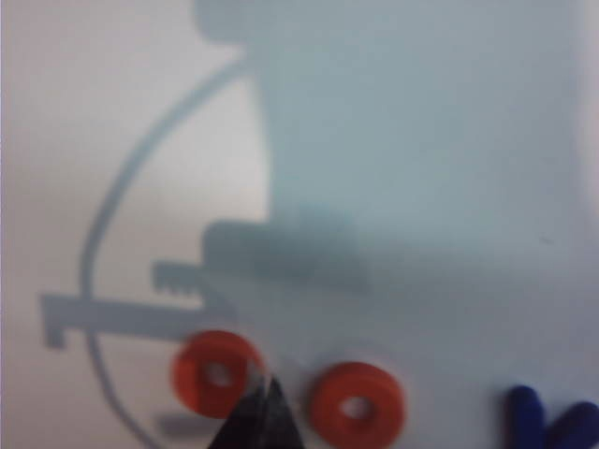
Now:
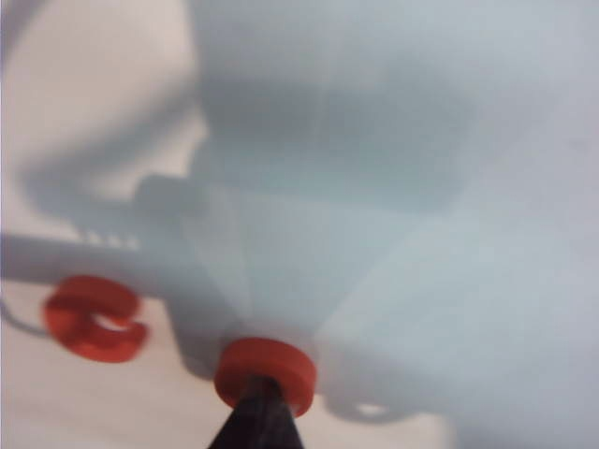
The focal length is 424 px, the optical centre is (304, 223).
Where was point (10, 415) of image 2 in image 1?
out of view
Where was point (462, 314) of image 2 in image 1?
out of view
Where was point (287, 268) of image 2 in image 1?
out of view
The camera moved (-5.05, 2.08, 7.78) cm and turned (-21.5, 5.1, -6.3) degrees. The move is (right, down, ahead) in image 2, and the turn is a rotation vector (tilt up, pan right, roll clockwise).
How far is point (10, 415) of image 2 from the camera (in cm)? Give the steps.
Match in image 1: out of view, so can't triangulate
Depth ≈ 13.4 cm
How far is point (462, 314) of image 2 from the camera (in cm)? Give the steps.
Match in image 1: out of view, so can't triangulate
Depth ≈ 8.3 cm
